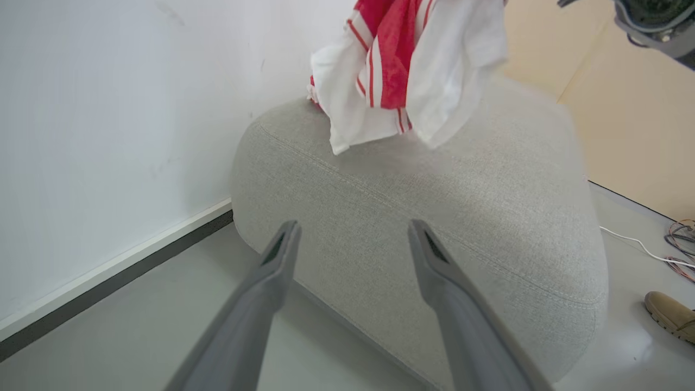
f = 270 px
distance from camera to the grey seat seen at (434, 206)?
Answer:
The grey seat seen at (434, 206) sits about 31.2 centimeters away.
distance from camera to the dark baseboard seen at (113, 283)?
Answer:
The dark baseboard seen at (113, 283) sits about 47.0 centimeters away.
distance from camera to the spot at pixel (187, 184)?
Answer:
The spot at pixel (187, 184) sits about 51.4 centimeters away.
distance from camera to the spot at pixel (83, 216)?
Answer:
The spot at pixel (83, 216) sits about 38.5 centimeters away.
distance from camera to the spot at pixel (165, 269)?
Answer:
The spot at pixel (165, 269) sits about 53.3 centimeters away.
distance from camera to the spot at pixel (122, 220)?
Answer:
The spot at pixel (122, 220) sits about 44.1 centimeters away.
